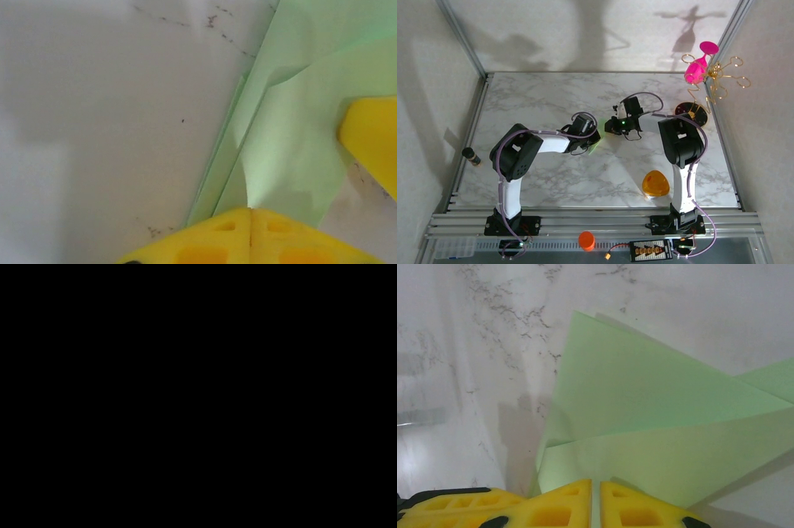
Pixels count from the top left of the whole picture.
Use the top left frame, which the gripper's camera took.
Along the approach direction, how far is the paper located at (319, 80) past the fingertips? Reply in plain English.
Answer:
Something like 1.2 in.
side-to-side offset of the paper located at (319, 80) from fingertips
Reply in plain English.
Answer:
0.8 in to the right to line up with the paper located at (319, 80).
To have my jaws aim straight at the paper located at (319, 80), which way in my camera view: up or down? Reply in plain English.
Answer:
Go up to aim at the paper located at (319, 80).
